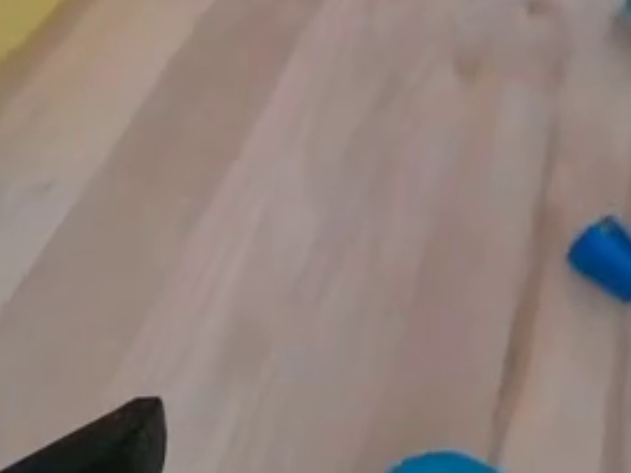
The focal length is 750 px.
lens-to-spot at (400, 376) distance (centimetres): 29.1
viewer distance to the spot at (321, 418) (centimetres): 27.3
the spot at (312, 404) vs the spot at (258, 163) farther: spot at (258, 163)
